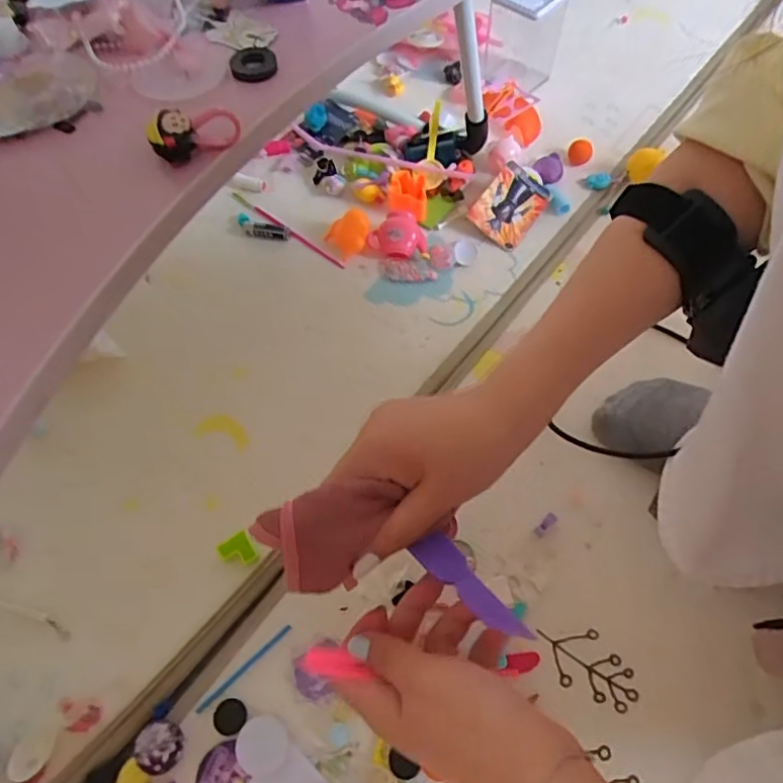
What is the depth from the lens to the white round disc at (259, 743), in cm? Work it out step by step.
Edges: (261, 715), (261, 778)
Physical span across the view ≈ 4.0 cm
Apparent span = 778 − 715 = 63 px
Focal length ≈ 580 px
Depth = focal length × physical span / apparent span = 580 × 4.0 / 63 = 36.8 cm
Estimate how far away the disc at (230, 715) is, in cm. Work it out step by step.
Edges: (230, 698), (230, 736)
Physical span across the view ≈ 2.5 cm
Apparent span = 736 − 698 = 38 px
Depth = focal length × physical span / apparent span = 580 × 2.5 / 38 = 38.2 cm
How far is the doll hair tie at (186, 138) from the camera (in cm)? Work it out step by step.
Edges: (146, 135), (240, 135)
Physical span across the view ≈ 4.3 cm
Apparent span = 240 − 146 = 94 px
Depth = focal length × physical span / apparent span = 580 × 4.3 / 94 = 26.5 cm
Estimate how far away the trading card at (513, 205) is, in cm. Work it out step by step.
Edges: (536, 172), (484, 236)
Physical span across the view ≈ 8.4 cm
Apparent span = √((536 − 484)² + (236 − 172)²) = 82 px
Depth = focal length × physical span / apparent span = 580 × 8.4 / 82 = 59.4 cm
